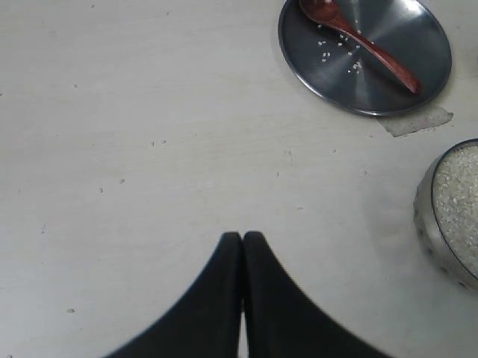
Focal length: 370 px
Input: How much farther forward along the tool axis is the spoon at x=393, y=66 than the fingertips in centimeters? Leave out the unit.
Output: 32.7
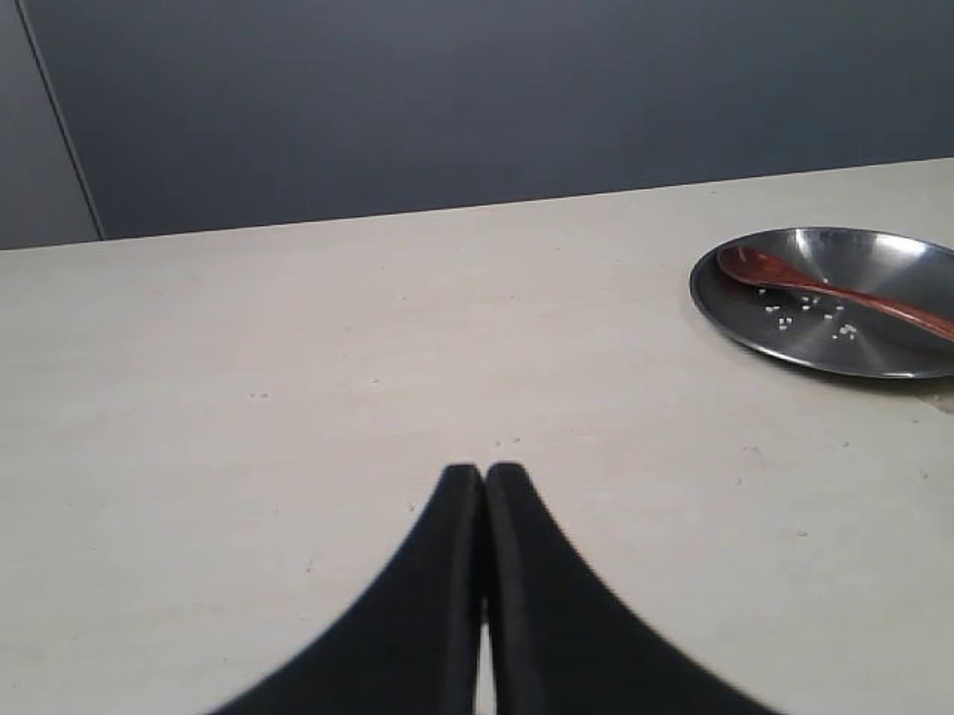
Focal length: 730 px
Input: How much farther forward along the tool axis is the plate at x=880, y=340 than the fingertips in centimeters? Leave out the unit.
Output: 33.5
